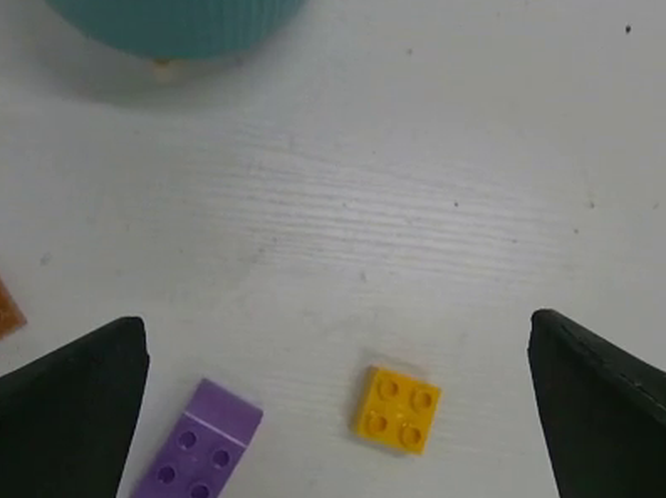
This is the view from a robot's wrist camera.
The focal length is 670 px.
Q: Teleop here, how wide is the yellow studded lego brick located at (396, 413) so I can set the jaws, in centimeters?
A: 3.3 cm
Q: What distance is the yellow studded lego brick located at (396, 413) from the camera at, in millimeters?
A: 295 mm
